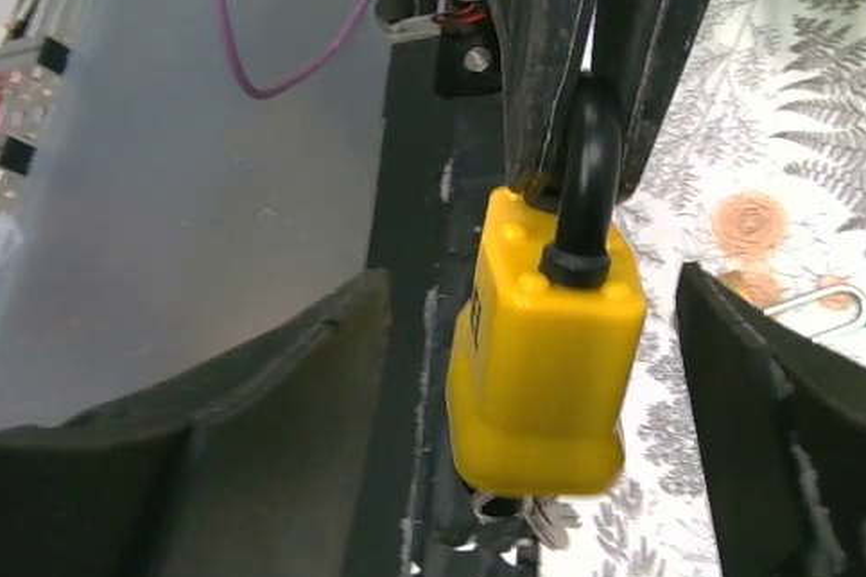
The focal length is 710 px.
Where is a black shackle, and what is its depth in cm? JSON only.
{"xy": [578, 262], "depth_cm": 10.4}
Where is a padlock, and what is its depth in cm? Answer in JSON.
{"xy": [549, 325], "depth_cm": 10.1}
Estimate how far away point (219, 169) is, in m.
0.553
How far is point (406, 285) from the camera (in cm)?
44.8
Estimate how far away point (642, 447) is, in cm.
36.3
